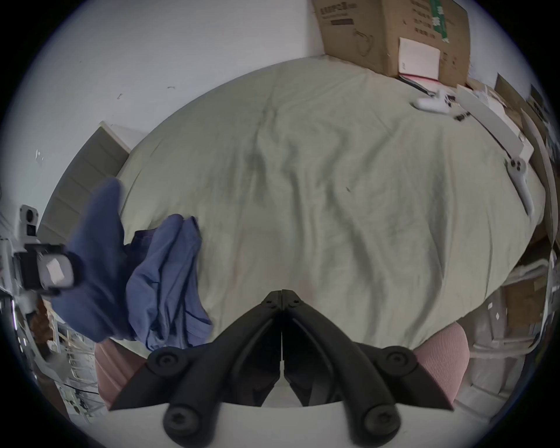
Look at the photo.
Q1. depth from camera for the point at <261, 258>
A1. ~17.4 cm.

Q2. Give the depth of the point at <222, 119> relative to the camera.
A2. ~36.9 cm.

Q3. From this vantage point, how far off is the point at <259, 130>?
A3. ~28.5 cm.

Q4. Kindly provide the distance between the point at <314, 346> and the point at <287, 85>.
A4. ~56.4 cm.

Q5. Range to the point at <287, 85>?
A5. ~38.0 cm.

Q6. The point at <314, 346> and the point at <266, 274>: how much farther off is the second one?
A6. ~11.2 cm.

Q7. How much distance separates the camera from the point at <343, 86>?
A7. ~30.3 cm.

